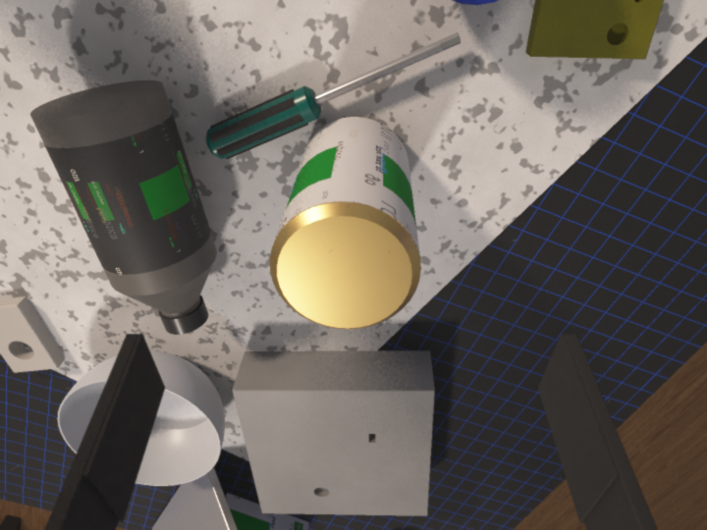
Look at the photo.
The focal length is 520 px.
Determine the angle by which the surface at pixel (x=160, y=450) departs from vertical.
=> approx. 22°
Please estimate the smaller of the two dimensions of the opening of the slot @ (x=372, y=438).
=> approx. 0.2 inches
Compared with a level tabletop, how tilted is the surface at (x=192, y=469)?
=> approx. 86°
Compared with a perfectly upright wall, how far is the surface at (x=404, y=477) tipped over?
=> approx. 90°
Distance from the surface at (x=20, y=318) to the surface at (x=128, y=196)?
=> approx. 7.7 inches
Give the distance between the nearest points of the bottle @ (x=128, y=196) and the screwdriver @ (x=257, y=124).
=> approx. 0.5 inches
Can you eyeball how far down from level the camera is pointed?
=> approx. 57°
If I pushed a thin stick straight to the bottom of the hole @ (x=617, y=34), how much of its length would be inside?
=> approx. 0.2 inches
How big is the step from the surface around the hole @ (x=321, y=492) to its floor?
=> approx. 0.2 inches
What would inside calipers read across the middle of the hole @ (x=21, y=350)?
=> approx. 0.8 inches
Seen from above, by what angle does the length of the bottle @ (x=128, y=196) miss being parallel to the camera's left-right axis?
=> approx. 82°
